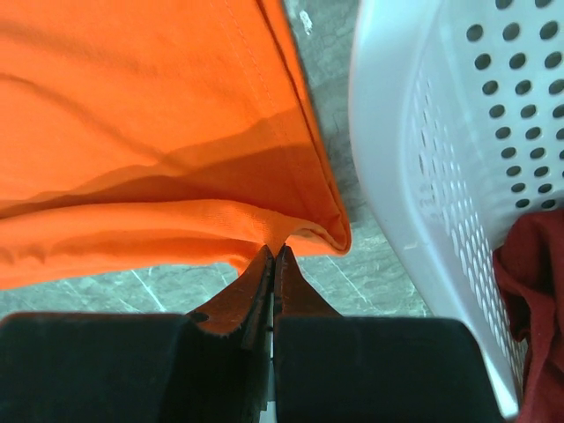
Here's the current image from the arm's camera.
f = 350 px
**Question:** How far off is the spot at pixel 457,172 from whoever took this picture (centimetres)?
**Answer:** 14.6

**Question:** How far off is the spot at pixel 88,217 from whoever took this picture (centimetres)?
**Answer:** 21.9

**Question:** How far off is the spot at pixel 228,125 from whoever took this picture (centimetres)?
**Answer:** 16.8

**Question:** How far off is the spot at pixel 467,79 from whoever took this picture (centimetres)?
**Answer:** 13.8

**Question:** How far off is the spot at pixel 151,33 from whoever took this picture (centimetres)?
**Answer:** 14.0

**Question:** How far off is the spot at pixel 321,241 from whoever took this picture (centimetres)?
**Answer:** 19.6

